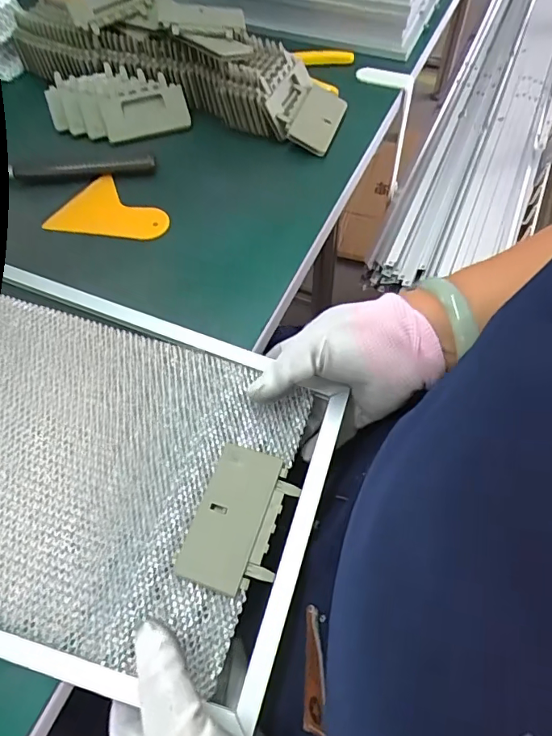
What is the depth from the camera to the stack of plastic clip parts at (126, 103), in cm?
50.7
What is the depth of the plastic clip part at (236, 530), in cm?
29.9
